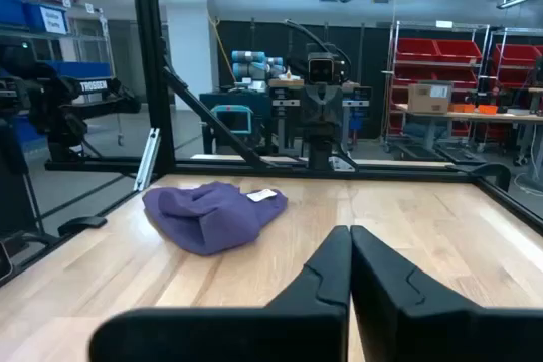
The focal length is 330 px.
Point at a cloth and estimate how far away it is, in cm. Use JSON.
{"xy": [208, 216], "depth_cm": 42.6}
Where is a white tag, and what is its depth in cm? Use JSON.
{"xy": [263, 194], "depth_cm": 62.3}
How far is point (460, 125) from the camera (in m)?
3.745
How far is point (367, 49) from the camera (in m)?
3.782
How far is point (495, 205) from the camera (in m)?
0.629
